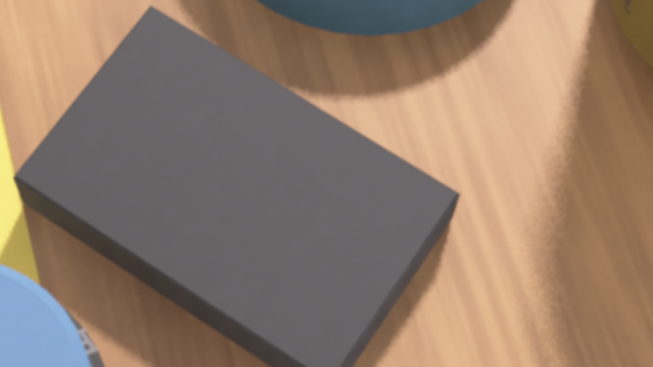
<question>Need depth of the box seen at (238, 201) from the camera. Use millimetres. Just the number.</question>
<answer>412</answer>
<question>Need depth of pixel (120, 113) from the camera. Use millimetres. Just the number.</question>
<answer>420</answer>
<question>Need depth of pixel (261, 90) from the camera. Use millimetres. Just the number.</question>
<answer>424</answer>
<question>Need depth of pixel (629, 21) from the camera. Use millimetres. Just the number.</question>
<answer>444</answer>
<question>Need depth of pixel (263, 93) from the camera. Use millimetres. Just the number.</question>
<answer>424</answer>
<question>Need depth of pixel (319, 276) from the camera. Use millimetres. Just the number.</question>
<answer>404</answer>
